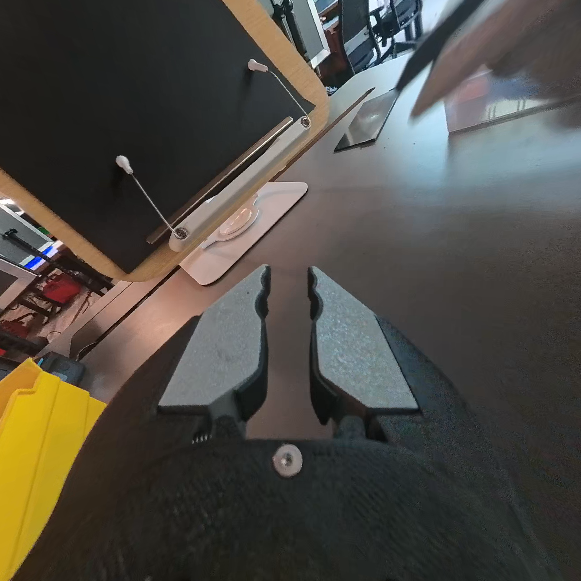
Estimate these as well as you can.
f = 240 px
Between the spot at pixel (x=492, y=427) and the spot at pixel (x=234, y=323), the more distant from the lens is the spot at pixel (x=492, y=427).
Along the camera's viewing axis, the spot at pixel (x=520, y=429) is 11.5 cm out.
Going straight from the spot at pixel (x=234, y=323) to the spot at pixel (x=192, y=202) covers 20.6 cm.
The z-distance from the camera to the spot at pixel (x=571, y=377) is 11.8 cm.
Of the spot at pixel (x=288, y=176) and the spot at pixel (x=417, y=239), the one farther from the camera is the spot at pixel (x=288, y=176).
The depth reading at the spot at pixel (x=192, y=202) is 25.1 cm.
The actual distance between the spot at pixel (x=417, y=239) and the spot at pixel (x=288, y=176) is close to 30.9 cm.
